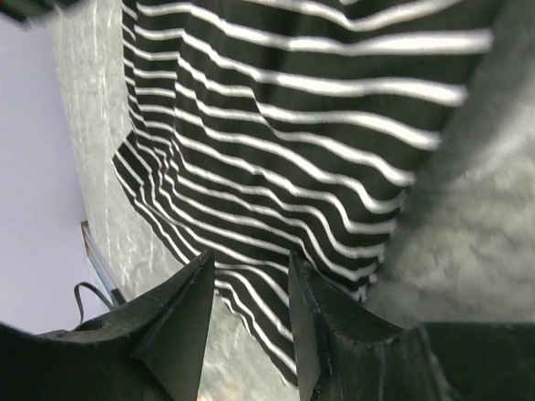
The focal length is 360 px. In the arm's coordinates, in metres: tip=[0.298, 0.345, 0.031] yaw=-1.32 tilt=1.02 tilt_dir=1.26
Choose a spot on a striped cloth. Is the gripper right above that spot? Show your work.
Striped cloth: pixel (287, 118)
Spot straight below the gripper: (279, 251)
Gap right in the picture ≈ 0.012 m
Gap up in the picture ≈ 0.059 m
Picture right, in the arm's axes = (cos(yaw), sin(yaw)) = (cos(-1.32), sin(-1.32)) = (0.248, -0.969)
Picture up, in the arm's axes = (-sin(yaw), cos(yaw)) = (0.969, 0.248)
Move = gap right * picture right + gap up * picture up = 0.012 * (0.248, -0.969) + 0.059 * (0.969, 0.248) = (0.060, 0.003) m
New position = tip + move = (0.298, 0.345) + (0.060, 0.003) = (0.358, 0.348) m
Length of the move = sqrt(0.060^2 + 0.003^2) = 0.060 m
Lined up (within 0.02 m)? 0.060 >= 0.02, so no
